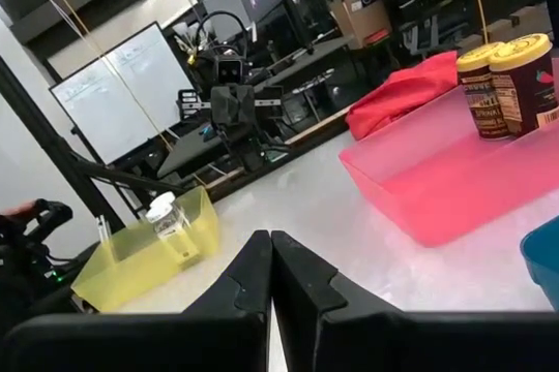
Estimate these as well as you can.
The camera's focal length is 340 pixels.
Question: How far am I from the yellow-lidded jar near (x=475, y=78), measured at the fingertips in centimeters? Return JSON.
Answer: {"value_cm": 41.2}

